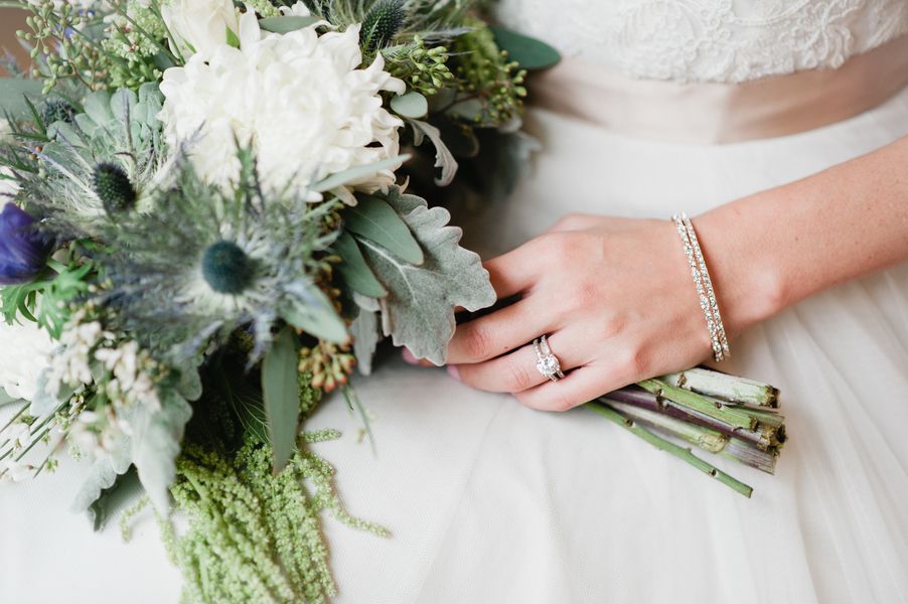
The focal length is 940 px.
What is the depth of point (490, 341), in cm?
41.9
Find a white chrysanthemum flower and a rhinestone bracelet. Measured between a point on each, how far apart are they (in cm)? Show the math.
White chrysanthemum flower: pixel (285, 108), depth ≈ 34.5 cm
Rhinestone bracelet: pixel (703, 286), depth ≈ 43.6 cm
Difference across the image ≈ 18.9 cm
Depth difference = 43.6 − 34.5 = 9.1 cm
Total distance = √(difference across the image² + depth difference²) = √(18.9² + 9.1²) = 21.0 cm
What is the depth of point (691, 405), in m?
0.413
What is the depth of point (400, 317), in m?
0.364
